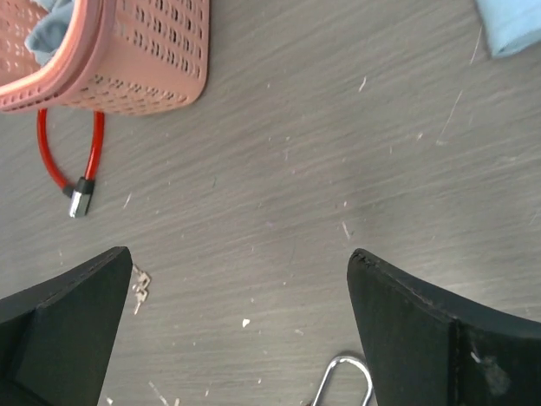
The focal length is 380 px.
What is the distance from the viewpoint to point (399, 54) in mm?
342

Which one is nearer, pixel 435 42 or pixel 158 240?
pixel 435 42

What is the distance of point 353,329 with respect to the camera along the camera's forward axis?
13.92 inches

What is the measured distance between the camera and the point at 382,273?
0.375ft

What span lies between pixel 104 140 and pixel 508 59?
492mm

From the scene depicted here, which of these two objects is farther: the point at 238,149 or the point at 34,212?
the point at 34,212

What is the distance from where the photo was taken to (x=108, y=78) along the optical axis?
0.335 meters

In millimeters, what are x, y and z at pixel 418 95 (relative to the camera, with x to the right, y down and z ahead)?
(127, -92, 333)

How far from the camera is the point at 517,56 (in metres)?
0.300

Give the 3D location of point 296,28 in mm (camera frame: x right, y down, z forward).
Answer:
(27, -180, 391)

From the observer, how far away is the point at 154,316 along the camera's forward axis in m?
0.481

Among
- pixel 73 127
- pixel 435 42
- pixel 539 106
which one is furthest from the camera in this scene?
pixel 73 127

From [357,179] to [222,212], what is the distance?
159 mm

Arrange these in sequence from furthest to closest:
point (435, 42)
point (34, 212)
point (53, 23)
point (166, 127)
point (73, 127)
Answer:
1. point (34, 212)
2. point (73, 127)
3. point (166, 127)
4. point (53, 23)
5. point (435, 42)

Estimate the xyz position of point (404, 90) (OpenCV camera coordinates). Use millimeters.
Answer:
(117, -99, 339)

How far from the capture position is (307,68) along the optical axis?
0.385 meters

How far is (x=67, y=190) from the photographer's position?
55.7cm

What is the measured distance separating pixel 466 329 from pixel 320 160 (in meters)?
0.310

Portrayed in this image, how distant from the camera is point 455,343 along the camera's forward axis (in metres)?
0.076

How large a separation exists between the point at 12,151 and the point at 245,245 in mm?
552

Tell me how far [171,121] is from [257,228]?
187mm

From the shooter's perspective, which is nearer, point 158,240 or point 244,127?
point 244,127

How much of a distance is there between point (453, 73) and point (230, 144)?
0.228 meters
